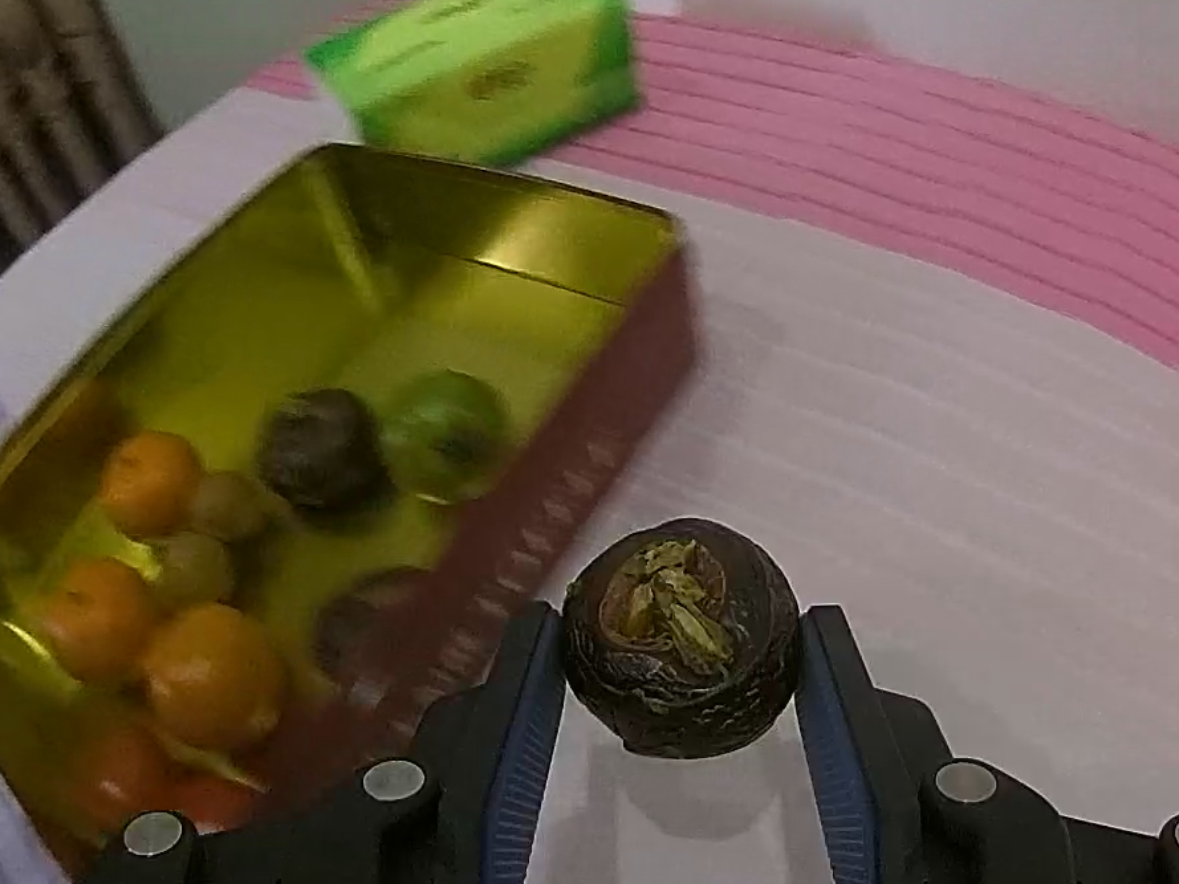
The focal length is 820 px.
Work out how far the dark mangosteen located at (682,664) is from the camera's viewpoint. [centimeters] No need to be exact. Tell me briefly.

The dark mangosteen located at (682,664) appears at a camera distance of 11cm.

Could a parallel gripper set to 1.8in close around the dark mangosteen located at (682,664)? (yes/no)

Yes.

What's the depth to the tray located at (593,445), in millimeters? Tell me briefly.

The tray located at (593,445) is at a depth of 213mm.

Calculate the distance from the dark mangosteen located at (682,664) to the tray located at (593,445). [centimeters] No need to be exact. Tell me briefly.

Between the dark mangosteen located at (682,664) and the tray located at (593,445), the distance is 11cm.

